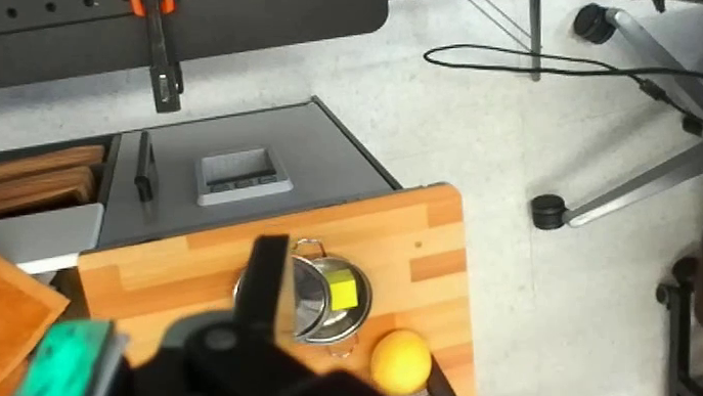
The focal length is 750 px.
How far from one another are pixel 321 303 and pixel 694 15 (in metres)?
1.005

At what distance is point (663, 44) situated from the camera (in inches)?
53.83

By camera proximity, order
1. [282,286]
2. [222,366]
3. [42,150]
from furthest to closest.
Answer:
[42,150] → [282,286] → [222,366]

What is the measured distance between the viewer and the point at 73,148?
1.145 meters

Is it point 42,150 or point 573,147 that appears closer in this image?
point 42,150

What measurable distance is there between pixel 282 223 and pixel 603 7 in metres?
0.809

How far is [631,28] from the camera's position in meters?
1.248

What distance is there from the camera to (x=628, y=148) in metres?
1.424

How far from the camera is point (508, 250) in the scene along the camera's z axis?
1451mm

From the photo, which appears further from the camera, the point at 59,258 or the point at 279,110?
the point at 279,110

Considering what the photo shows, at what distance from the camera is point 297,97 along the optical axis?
127.0 cm

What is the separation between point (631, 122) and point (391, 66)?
0.485 m

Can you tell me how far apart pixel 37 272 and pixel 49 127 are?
1.784 feet

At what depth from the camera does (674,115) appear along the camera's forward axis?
1.414m

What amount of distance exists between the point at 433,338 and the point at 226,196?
0.904 feet

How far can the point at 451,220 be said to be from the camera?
79.2cm

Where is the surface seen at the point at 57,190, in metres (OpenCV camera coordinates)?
(-0.355, -0.009, 0.922)

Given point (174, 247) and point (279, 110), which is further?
point (279, 110)

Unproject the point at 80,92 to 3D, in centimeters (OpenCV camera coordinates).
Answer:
(-42.6, -16.7, 119.7)

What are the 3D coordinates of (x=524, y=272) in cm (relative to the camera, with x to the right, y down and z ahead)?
(34.2, 14.8, 147.6)

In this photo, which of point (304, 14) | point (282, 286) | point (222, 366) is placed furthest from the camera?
point (304, 14)

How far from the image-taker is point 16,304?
71.9 centimetres

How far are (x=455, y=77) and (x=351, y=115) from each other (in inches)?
7.73
